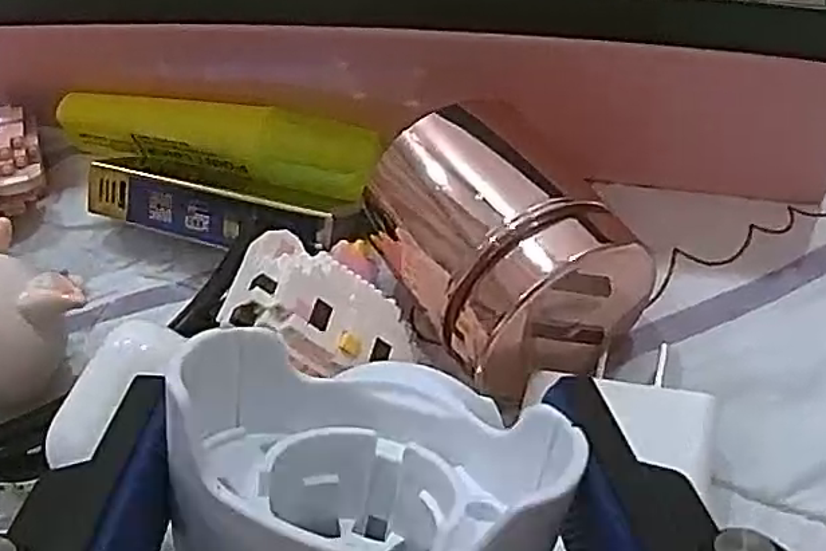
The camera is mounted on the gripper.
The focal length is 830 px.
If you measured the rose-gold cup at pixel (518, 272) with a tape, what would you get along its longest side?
6.5 centimetres

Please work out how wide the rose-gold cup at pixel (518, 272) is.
4.3 centimetres

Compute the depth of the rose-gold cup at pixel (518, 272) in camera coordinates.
15.3 centimetres

